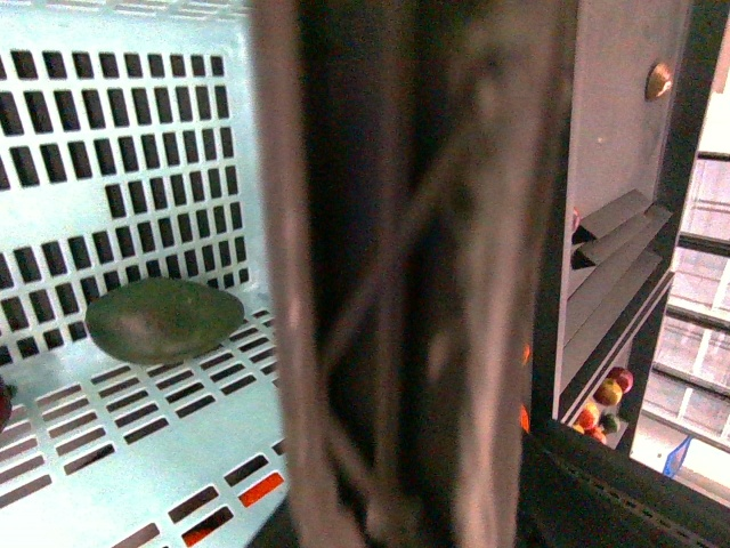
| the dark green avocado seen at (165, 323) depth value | 28.3 centimetres |
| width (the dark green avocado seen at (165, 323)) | 5.6 centimetres |
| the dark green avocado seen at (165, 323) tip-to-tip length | 9.9 centimetres |
